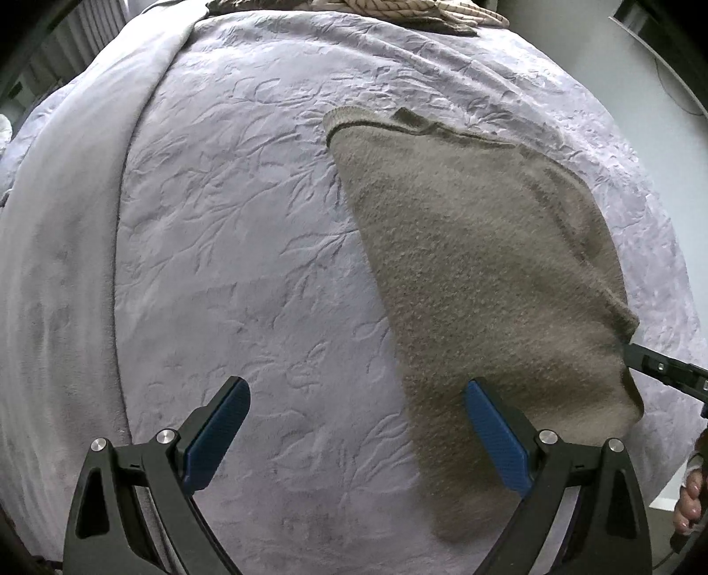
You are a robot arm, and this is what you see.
(1) Tell me the distance between the camera and pixel <174, 246>. Measure in centimetres. Digits only.
Solution: 16.9
(2) Depth estimate for pixel <363, 262>, please. Measure in centimetres. Digits only.
Solution: 17.2
(3) Give a pixel on a lavender bedspread, and its distance along the optical axis in centimetres. Not visible? Then just say n/a.
Solution: <221, 265>, 16.8 centimetres
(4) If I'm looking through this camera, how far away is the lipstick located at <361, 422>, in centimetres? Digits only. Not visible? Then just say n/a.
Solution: n/a
(5) What's the as-the-crow-flies distance from the tan fleece garment located at <478, 265> to pixel <444, 468>, in centimetres? Digits only. Not visible? Then just say n/a.
Solution: 10.8
